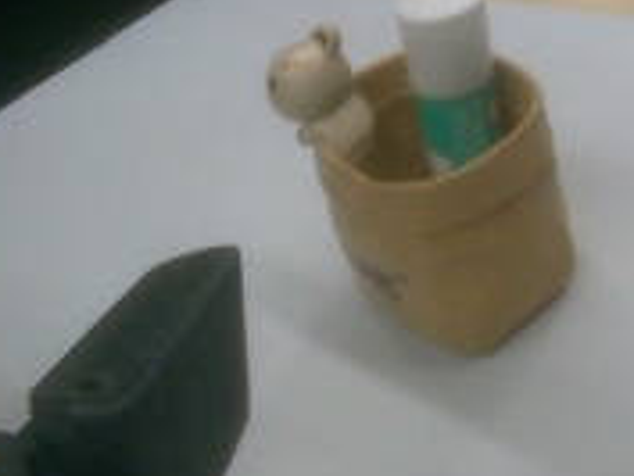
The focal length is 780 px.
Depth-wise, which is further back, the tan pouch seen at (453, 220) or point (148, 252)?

Point (148, 252).

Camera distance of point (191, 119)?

0.453 m.

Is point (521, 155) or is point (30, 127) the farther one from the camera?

Point (30, 127).

